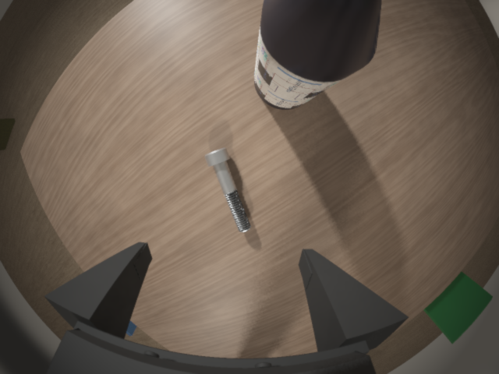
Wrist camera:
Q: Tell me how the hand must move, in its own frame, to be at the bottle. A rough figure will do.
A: Right 43mm / up 108mm / forward 6mm
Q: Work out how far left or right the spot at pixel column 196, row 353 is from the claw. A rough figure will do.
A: Left 97mm
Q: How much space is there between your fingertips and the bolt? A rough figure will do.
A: 107mm
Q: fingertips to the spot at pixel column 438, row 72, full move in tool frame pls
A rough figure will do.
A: Right 345mm / up 187mm / forward 158mm
